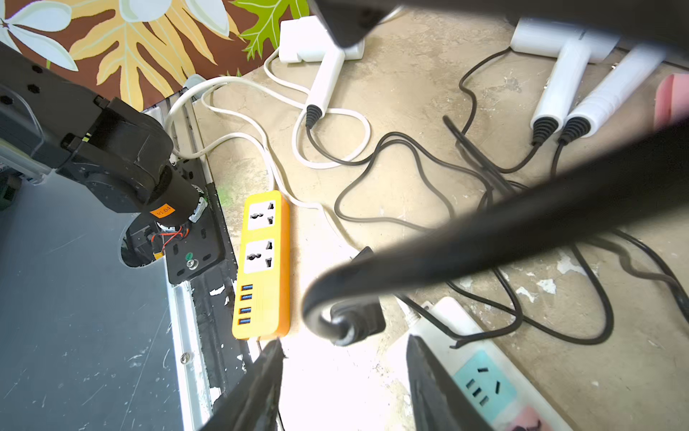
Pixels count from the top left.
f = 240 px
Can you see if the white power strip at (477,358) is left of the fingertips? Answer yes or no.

no

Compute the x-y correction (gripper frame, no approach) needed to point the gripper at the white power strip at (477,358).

right by 107 mm and down by 96 mm

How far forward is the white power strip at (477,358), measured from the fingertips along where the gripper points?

~64 mm

